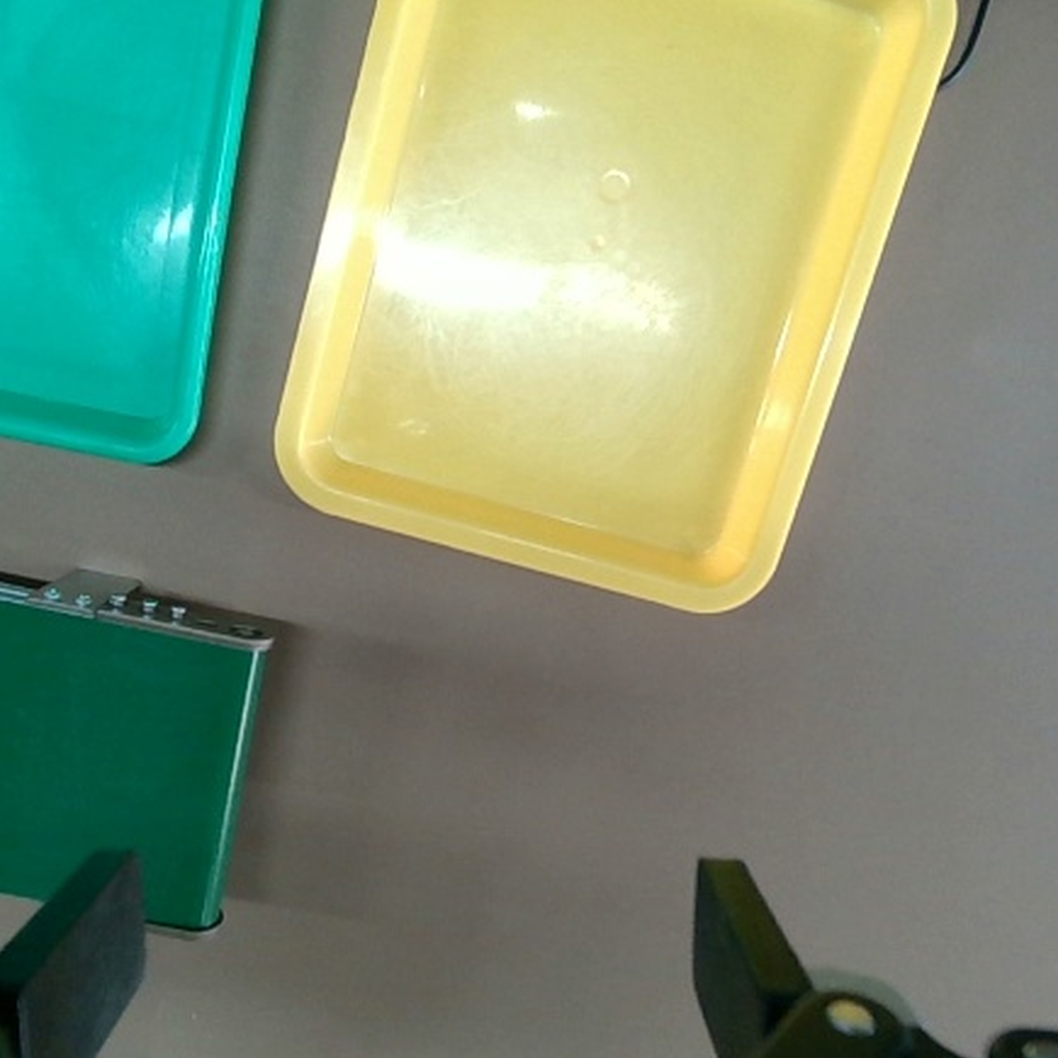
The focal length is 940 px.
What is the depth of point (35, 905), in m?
0.543
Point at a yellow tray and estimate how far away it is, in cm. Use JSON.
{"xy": [618, 263], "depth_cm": 48.1}
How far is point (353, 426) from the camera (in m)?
0.494
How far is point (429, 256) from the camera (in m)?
0.479
